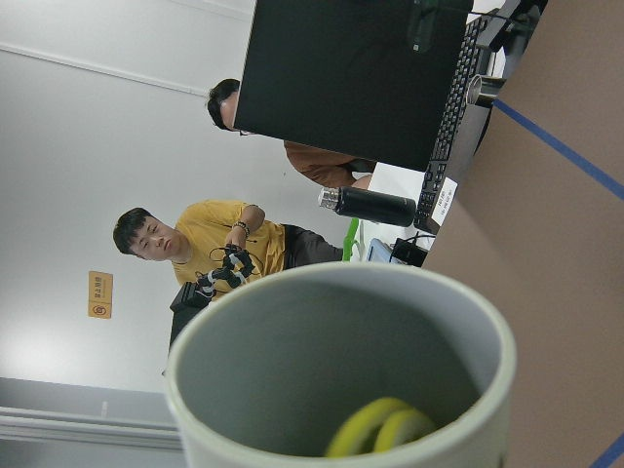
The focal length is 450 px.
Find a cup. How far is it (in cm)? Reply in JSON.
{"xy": [274, 365], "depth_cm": 15.8}
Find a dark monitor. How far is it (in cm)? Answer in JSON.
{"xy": [336, 80], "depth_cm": 66.2}
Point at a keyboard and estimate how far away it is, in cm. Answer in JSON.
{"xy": [473, 60], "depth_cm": 87.3}
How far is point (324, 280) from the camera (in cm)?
15.8
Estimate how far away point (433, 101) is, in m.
0.70
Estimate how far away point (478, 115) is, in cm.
73.1
